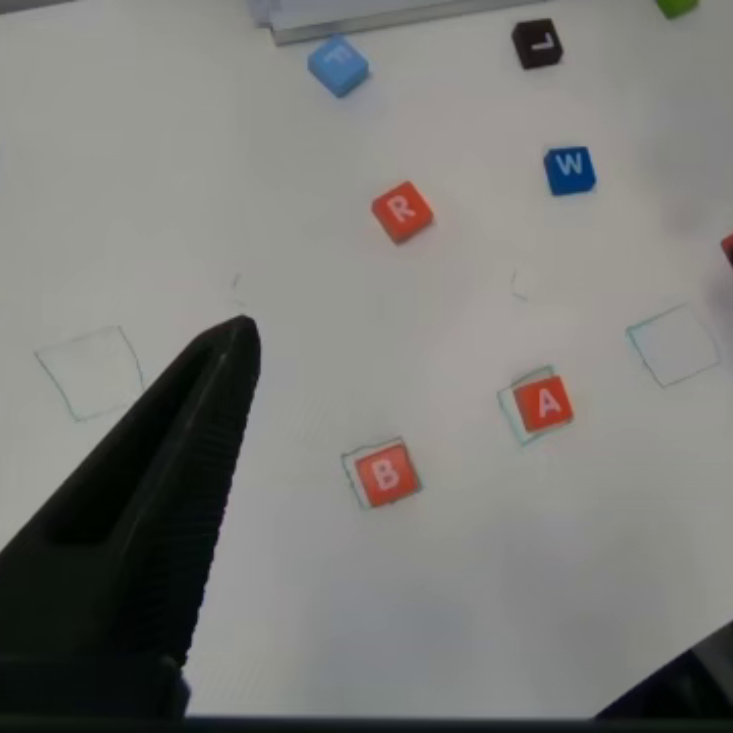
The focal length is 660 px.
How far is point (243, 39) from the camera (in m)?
0.455
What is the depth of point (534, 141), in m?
0.485
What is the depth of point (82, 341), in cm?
39.3
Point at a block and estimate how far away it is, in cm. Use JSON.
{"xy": [336, 64], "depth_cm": 44.9}
